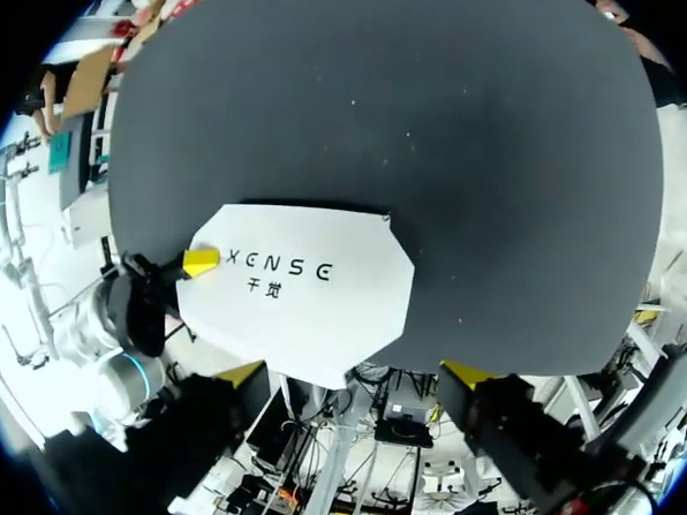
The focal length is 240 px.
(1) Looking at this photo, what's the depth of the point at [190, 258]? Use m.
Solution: Approx. 0.234 metres
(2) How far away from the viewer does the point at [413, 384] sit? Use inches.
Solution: Approx. 39.8 inches
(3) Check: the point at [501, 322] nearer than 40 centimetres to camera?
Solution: Yes
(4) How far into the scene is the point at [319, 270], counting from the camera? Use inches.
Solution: Approx. 8.6 inches
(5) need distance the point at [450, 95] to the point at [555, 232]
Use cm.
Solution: Approx. 19.2 centimetres
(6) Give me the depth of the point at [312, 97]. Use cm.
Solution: Approx. 23.3 centimetres
